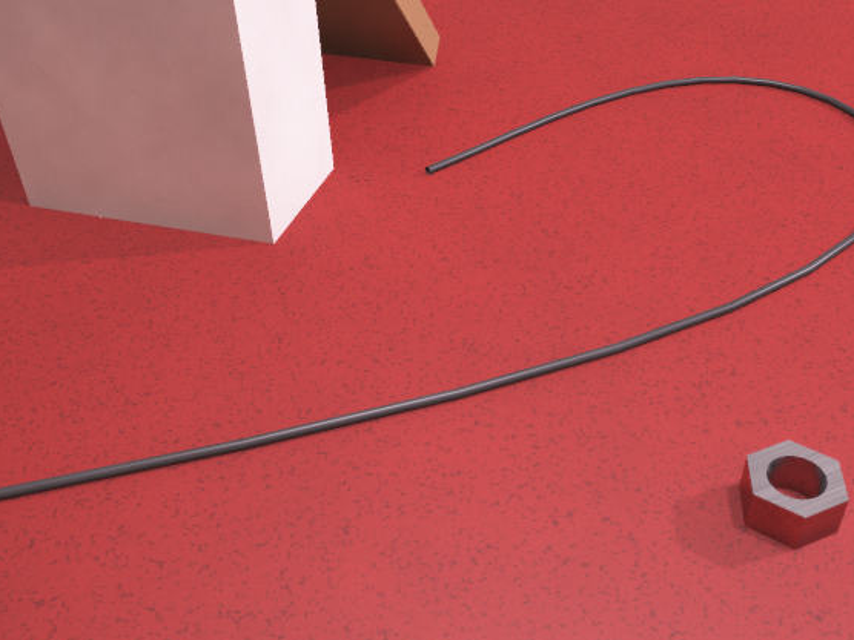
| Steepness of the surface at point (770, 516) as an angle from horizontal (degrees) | 90 |
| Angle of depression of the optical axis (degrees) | 37 |
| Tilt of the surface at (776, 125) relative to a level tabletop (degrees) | 0 |
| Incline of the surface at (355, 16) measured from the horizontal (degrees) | 45 |
